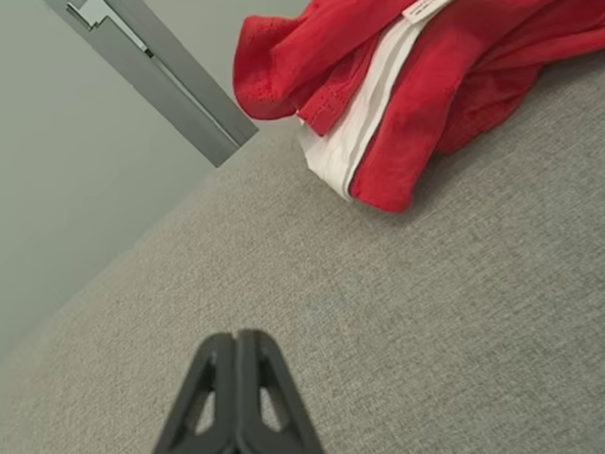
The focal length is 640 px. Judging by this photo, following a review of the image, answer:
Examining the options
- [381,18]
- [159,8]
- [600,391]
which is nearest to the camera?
[600,391]

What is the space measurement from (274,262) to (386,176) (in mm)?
78

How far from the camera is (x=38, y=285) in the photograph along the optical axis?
2.379 ft

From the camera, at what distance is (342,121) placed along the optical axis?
0.28 meters

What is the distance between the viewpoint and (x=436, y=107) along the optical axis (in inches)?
9.88

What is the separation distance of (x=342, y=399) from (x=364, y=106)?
115mm

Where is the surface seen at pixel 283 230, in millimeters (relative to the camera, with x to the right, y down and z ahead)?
(-10, 2, 325)

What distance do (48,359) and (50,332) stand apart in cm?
3.9

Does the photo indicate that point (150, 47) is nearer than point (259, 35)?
No

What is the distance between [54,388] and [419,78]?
0.28 meters

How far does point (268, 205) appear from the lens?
355 millimetres

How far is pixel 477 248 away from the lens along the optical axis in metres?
0.24

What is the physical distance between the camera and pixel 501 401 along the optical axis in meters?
0.20

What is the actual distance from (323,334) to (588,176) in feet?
0.36

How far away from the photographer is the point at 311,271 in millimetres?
288

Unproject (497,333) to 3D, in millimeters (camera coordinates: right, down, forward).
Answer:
(62, 35, 212)

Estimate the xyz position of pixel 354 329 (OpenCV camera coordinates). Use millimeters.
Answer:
(20, 40, 248)

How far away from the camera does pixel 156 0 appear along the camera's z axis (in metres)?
0.64

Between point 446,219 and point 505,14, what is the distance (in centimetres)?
7.6

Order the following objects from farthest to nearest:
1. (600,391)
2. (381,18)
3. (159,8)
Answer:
(159,8), (381,18), (600,391)

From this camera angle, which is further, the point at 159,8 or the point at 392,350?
the point at 159,8

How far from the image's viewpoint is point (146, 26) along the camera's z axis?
2.121ft

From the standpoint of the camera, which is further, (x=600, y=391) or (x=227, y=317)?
(x=227, y=317)
